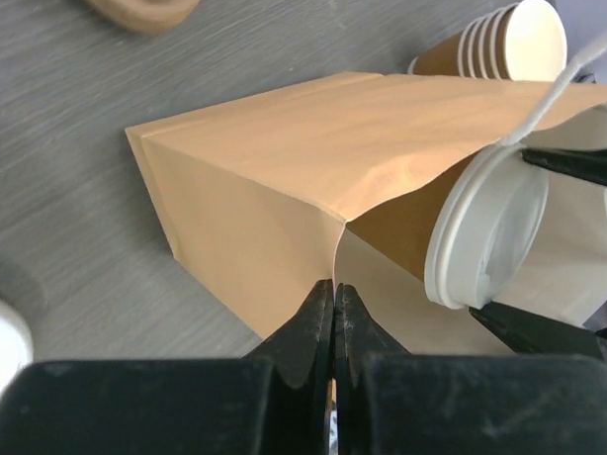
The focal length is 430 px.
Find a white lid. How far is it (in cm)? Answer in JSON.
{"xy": [492, 209], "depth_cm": 18.9}
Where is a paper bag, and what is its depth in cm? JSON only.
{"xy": [326, 152], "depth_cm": 17.3}
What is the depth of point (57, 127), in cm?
31.3
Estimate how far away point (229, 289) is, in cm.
23.5
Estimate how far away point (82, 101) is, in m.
0.32
